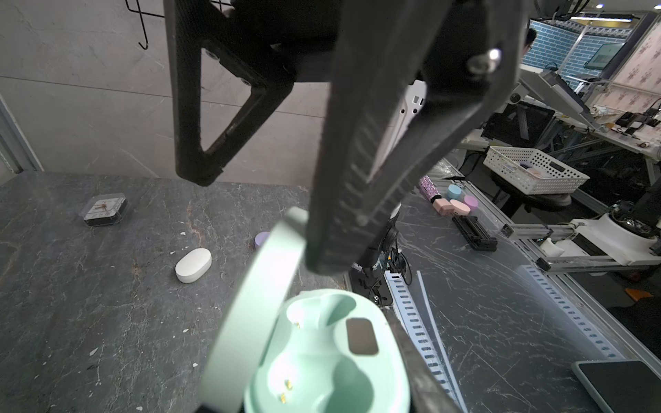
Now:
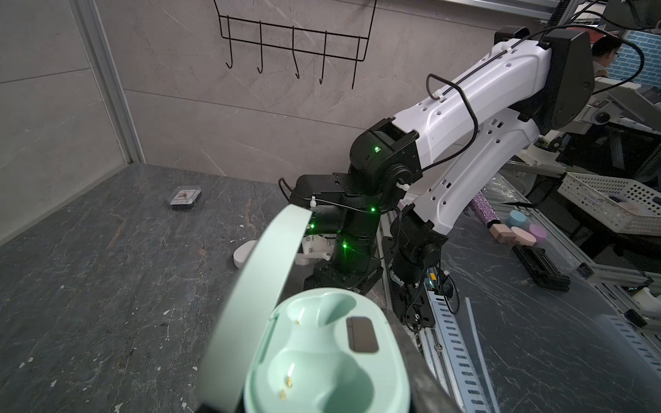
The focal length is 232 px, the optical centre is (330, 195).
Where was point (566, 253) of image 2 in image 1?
[493, 218]
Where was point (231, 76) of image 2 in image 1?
[148, 59]
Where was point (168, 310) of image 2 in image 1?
[95, 349]
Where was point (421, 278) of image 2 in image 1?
[379, 261]
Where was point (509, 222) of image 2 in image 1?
[448, 195]
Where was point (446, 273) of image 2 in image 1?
[399, 251]
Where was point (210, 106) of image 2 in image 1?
[125, 96]
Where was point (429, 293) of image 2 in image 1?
[385, 273]
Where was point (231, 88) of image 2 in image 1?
[151, 74]
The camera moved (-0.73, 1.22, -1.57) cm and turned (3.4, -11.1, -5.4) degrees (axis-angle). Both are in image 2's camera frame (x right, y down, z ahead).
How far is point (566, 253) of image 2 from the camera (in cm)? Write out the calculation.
Match in image 1: (493, 218)
Lens distortion: small
Corrected for the turn = (493, 218) rotated by (-3.4, 11.1, 5.4) degrees = (570, 258)
Shift in y = 258 - 253 = 5 px, too small to triangulate
Depth by eye ~ 62.3 cm
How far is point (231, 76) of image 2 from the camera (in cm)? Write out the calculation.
Match in image 1: (148, 59)
Lens distortion: small, but non-square pixels can throw off triangulation
Depth by eye ~ 59.7 cm
